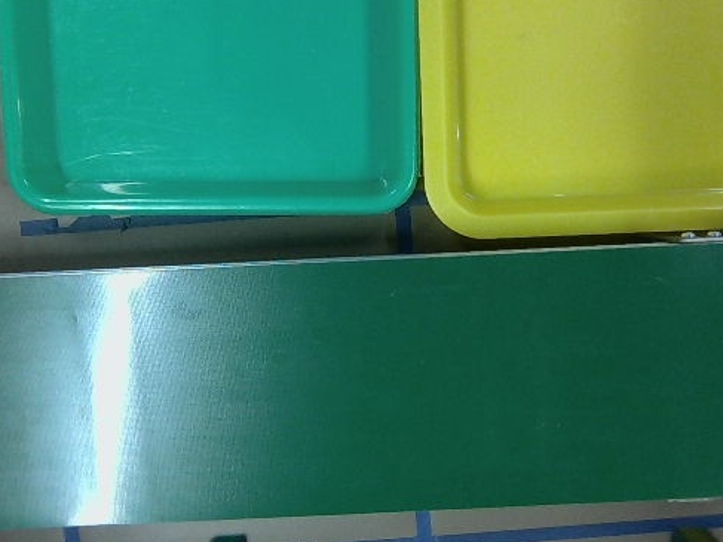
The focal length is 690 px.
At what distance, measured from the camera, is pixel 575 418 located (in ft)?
1.272

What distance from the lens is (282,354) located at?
395 mm

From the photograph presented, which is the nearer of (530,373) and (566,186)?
(530,373)

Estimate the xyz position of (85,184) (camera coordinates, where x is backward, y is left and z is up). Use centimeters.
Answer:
(-45.5, 17.6, 5.5)

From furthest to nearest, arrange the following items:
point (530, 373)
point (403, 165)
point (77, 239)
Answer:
point (77, 239), point (403, 165), point (530, 373)

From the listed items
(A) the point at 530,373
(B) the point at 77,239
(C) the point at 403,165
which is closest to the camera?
(A) the point at 530,373

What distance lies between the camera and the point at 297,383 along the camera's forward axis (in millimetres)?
396

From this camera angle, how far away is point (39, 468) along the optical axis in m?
0.410

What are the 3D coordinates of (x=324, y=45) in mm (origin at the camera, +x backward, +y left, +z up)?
(-440, 23, 141)

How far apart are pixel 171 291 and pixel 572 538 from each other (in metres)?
0.315

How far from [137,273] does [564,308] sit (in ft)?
0.789

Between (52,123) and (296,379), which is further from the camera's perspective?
(52,123)

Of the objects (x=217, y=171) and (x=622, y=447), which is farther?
(x=217, y=171)

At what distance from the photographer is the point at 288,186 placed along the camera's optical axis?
0.445m

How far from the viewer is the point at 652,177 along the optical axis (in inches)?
17.22

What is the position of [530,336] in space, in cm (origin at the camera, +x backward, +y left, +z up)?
(-38.5, -9.6, -3.7)

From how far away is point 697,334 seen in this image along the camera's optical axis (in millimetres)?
379

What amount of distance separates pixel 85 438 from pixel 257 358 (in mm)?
112

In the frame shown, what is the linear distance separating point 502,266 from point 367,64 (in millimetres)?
158

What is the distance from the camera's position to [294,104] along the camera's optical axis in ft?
1.461

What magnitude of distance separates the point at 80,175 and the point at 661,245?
1.175 ft

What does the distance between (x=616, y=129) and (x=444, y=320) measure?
172 mm

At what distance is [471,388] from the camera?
1.279 ft
